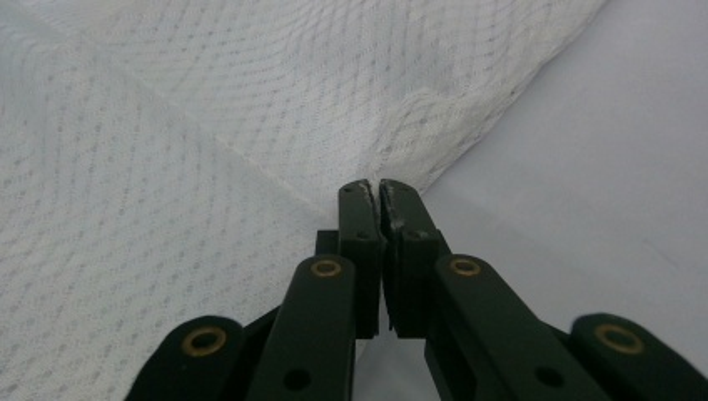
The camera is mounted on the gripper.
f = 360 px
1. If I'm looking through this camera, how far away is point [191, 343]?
Approx. 56 millimeters
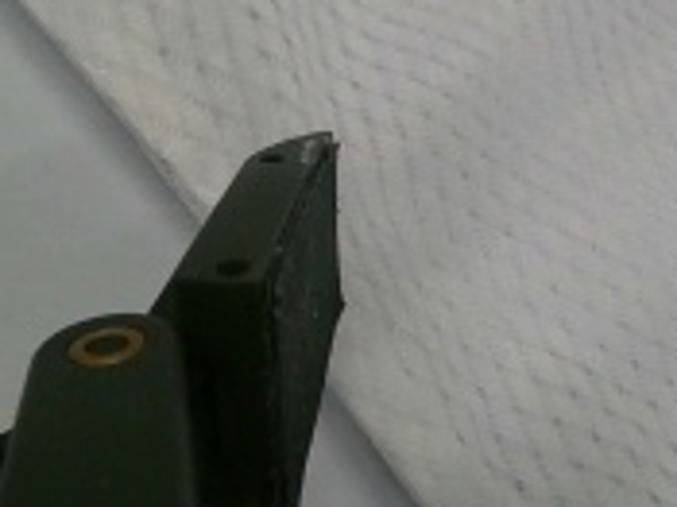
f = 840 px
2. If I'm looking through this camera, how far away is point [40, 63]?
Approx. 156 millimeters
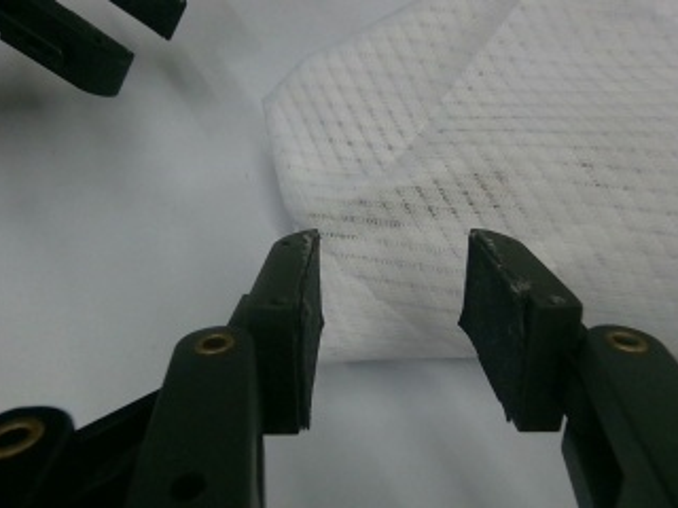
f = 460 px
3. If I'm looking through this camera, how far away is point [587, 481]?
Approx. 63 millimeters
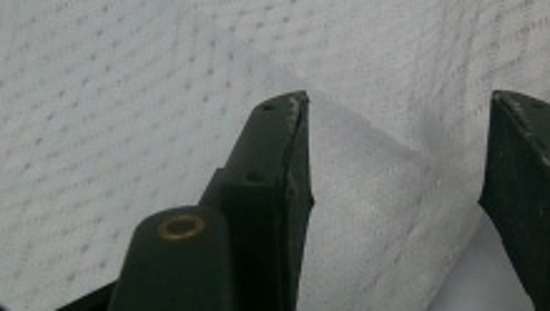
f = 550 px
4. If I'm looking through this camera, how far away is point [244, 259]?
Approx. 76 millimeters
